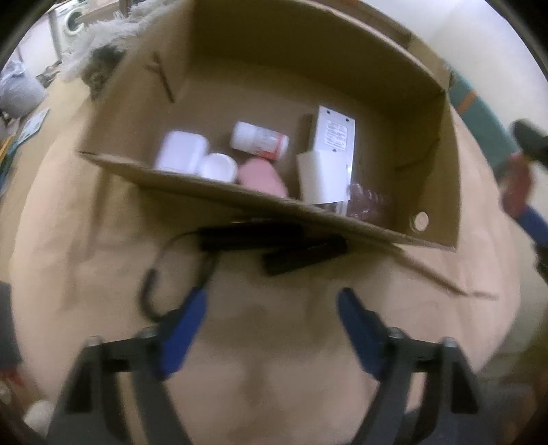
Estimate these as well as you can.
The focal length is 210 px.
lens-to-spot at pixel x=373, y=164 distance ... 9 inches.
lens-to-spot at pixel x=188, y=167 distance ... 6 inches.
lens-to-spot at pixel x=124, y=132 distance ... 4 inches.
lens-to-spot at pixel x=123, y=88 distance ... 3 inches.
